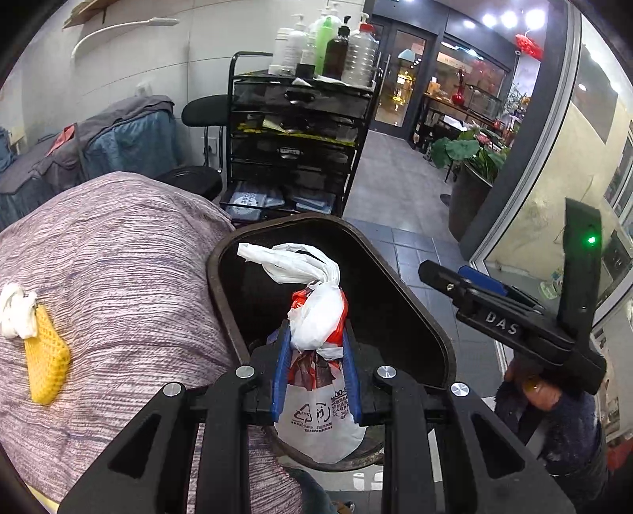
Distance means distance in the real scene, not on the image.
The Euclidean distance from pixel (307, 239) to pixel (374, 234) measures 1.21 metres.
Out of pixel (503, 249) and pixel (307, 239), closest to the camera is pixel (307, 239).
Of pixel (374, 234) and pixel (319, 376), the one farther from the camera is pixel (374, 234).
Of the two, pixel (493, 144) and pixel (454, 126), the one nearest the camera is pixel (493, 144).
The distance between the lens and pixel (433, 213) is 1.94 metres.
